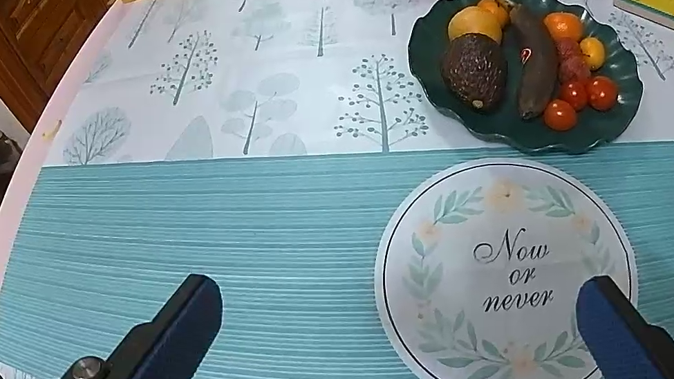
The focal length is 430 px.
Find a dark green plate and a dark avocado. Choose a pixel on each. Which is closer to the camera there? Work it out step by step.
Dark green plate: pixel (429, 41), depth ≈ 42.4 cm
Dark avocado: pixel (475, 69), depth ≈ 34.9 cm
Compare the depths: 34.9 < 42.4
Closer: dark avocado
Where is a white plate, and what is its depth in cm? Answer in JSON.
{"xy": [487, 256], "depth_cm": 30.6}
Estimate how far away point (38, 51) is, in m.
1.02
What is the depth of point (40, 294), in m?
0.28
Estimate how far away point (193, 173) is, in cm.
35.9
